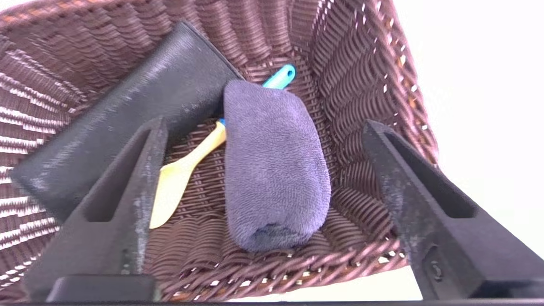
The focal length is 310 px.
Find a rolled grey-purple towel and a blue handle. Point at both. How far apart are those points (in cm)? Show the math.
Rolled grey-purple towel: at (274, 169), depth ≈ 18.2 cm
Blue handle: at (280, 77), depth ≈ 26.2 cm
Difference across the image ≈ 7.2 cm
Depth difference = 26.2 − 18.2 = 8.0 cm
Distance = √(difference across the image² + depth difference²) = √(7.2² + 8.0²) = 10.8 cm
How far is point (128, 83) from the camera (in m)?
0.220
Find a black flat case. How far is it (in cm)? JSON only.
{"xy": [126, 117], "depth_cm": 21.8}
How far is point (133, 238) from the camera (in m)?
0.078
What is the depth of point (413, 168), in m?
0.097
